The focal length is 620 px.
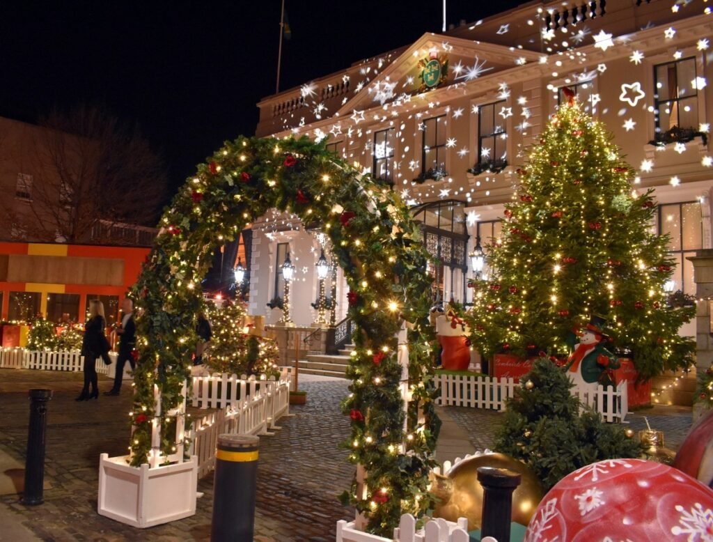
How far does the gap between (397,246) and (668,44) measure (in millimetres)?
16450

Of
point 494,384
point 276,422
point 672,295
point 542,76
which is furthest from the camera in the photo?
point 542,76

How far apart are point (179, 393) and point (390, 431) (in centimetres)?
247

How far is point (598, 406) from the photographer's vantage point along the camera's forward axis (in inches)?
455

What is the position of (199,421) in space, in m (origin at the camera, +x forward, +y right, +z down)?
(7.10, -1.79, 1.71)

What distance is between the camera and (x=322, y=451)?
8.63m

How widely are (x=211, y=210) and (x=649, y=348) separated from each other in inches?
426

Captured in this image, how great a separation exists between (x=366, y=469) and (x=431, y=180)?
18.7m

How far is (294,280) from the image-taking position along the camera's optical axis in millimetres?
26578

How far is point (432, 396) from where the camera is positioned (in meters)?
4.62

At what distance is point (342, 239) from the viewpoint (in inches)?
189

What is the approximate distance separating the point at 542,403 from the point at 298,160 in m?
2.90

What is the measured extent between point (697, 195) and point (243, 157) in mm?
15223

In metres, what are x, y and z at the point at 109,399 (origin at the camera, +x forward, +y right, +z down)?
(12.74, -5.05, 2.63)

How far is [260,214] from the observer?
5914mm

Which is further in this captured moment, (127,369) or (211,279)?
(211,279)

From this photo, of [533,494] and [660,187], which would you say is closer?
[533,494]

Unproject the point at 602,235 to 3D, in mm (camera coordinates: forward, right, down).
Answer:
(13812, 5463, -796)

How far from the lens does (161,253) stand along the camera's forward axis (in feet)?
19.6

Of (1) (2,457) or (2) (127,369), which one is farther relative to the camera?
(2) (127,369)

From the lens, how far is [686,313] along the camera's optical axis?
13852mm

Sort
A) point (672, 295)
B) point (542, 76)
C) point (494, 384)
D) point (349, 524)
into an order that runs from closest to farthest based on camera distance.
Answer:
point (349, 524)
point (494, 384)
point (672, 295)
point (542, 76)

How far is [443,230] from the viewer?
2044cm
